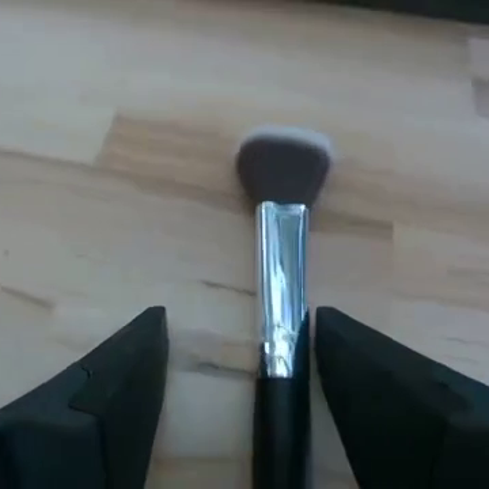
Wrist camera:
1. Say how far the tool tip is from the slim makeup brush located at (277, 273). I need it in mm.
20
